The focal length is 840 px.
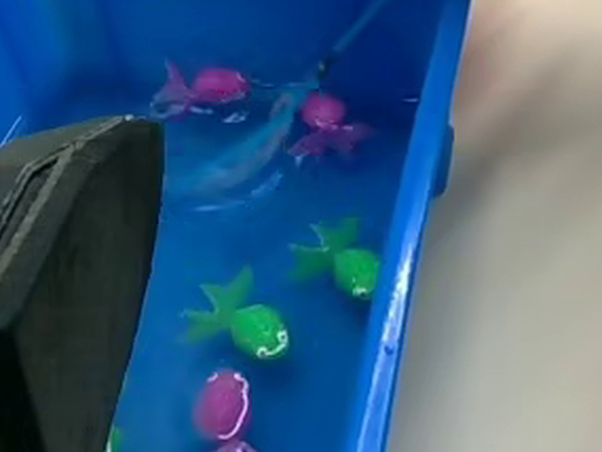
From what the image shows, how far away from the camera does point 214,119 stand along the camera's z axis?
34.2cm

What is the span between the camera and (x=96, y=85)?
0.363m

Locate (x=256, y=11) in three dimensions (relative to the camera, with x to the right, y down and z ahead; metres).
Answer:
(-0.017, -0.082, 0.318)

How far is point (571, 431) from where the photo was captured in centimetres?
25.0

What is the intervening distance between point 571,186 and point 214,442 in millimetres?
168

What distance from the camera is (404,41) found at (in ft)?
1.001

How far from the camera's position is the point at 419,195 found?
0.736 feet

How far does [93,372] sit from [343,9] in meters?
0.249

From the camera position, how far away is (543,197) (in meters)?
0.313

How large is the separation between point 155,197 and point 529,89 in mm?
290

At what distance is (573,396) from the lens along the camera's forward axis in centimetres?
25.7

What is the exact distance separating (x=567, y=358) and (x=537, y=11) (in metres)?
0.202

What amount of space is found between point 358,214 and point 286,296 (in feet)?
0.147

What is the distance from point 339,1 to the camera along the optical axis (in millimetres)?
302

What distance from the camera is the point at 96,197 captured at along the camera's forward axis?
0.246ft

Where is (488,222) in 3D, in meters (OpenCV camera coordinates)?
(0.070, -0.001, 0.305)

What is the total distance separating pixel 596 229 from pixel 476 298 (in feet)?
0.192

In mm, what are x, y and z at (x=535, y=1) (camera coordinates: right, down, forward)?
(117, -113, 404)

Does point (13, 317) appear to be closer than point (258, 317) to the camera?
Yes
